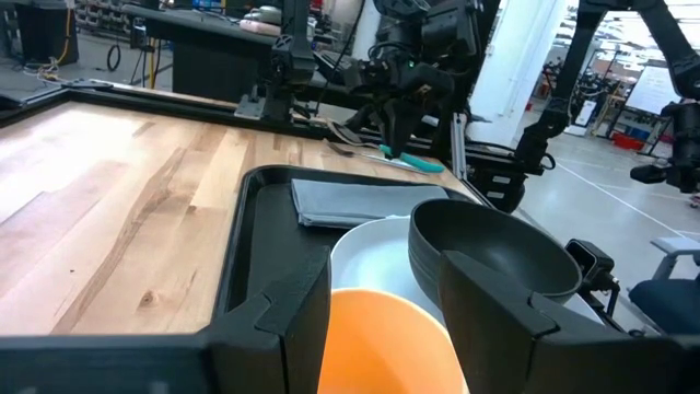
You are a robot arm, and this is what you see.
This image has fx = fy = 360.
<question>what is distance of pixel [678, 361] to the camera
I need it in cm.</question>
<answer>Roughly 3.5 cm.</answer>
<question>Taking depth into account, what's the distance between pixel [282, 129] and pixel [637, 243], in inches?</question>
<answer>Roughly 125.3 in.</answer>
